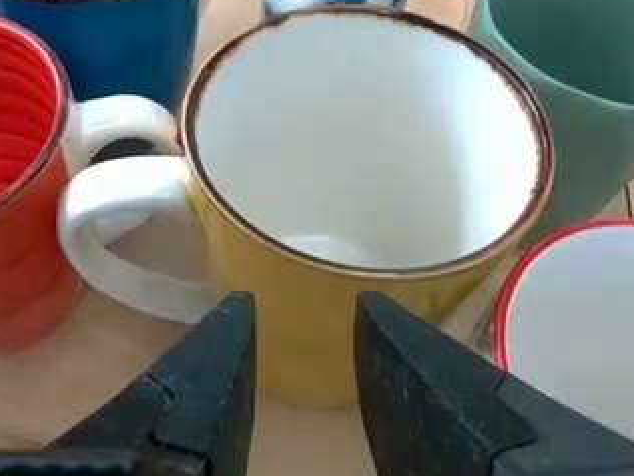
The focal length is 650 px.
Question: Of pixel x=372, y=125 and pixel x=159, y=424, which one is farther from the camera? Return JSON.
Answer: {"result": "pixel x=372, y=125"}

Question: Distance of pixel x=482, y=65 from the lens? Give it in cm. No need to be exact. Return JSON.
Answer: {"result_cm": 19}

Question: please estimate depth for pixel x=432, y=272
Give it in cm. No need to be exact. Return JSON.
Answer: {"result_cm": 15}

